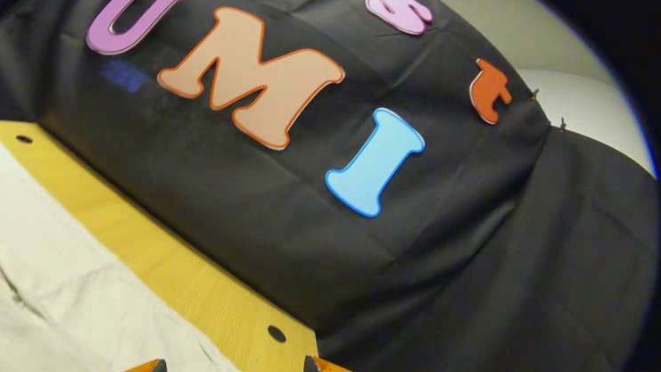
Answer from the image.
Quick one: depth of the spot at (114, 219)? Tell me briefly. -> Approximately 50.2 centimetres.
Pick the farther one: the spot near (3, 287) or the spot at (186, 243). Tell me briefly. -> It would be the spot at (186, 243).
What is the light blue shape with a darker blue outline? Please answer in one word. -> Letter
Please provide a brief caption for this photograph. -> Colourful letters on a black backdrop
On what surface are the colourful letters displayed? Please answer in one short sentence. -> The colourful letters are on a black sheet of material.
